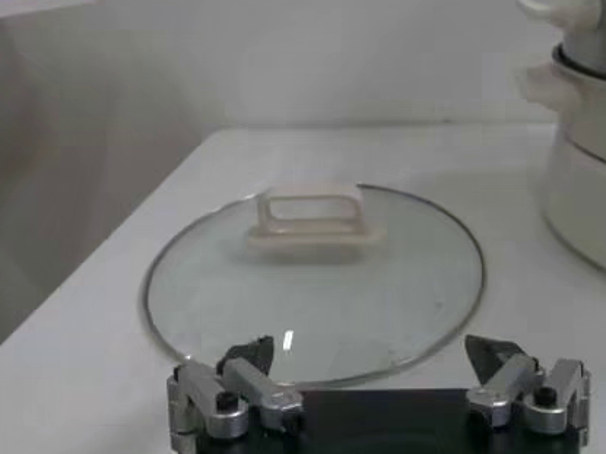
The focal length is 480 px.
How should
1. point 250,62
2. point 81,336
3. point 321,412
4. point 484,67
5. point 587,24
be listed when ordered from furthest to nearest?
point 250,62
point 484,67
point 81,336
point 587,24
point 321,412

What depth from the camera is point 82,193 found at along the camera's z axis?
2.892 ft

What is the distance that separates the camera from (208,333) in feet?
1.16

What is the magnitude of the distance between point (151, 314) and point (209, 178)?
0.848 feet

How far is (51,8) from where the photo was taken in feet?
1.68

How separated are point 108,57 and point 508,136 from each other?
59.8 cm

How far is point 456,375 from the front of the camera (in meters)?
0.30

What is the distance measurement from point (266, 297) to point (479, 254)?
0.600 feet

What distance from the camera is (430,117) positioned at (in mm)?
700

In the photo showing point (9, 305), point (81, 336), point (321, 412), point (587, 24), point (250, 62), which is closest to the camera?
point (321, 412)

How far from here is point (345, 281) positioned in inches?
15.32

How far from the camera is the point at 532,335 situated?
31.7cm

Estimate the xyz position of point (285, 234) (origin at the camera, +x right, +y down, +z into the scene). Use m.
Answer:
(-0.014, 0.006, 0.404)

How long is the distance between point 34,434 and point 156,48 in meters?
0.58

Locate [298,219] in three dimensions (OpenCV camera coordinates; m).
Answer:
(-0.003, -0.006, 0.405)

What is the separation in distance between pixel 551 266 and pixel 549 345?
9.4 centimetres

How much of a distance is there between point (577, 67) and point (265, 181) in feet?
1.15

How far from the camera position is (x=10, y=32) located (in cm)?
75.9

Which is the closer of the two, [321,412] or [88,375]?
[321,412]

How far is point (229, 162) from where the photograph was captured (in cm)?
64.1

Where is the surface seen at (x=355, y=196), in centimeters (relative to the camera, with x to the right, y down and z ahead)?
(4.2, -2.4, 37.6)

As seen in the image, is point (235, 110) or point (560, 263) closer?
point (560, 263)

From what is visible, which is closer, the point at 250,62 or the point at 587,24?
the point at 587,24
